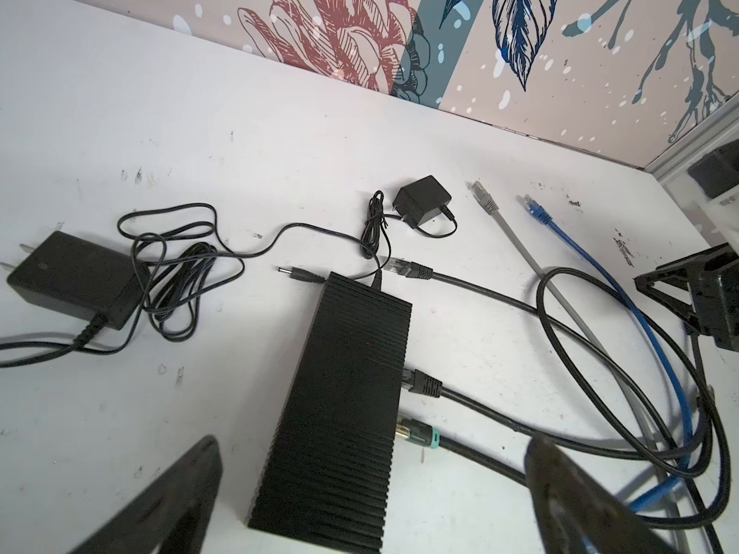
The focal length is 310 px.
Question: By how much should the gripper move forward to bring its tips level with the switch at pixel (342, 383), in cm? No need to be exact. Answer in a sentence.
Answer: The approach-axis offset between the TCP and the switch at pixel (342, 383) is 8 cm.

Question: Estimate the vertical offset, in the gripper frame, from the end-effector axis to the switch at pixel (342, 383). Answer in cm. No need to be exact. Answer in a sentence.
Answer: For the arm to point straight at the switch at pixel (342, 383), its up/down shift in the end effector's frame is 5 cm down.

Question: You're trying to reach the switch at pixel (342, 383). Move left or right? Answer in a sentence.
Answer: With the gripper as reference, the switch at pixel (342, 383) sits to the left.

